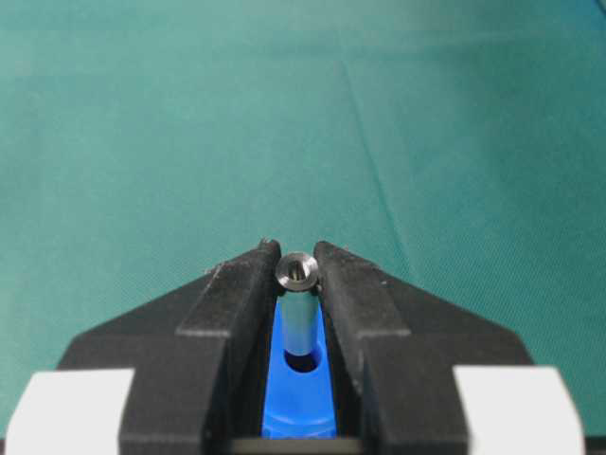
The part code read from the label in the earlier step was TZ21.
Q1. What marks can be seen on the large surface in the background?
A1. Faint crease lines

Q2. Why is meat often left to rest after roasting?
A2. Resting helps the meat keep its juices when it is cut.

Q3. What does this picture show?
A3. A black and white gripper is closed around a small pale piece above a rounded blue object, with a green cloth-like surface behind it.

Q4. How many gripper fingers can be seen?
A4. Two

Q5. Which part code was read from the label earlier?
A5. The part code read earlier was TZ21.

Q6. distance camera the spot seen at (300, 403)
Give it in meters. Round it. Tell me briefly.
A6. Estimated at 0.21 meters.

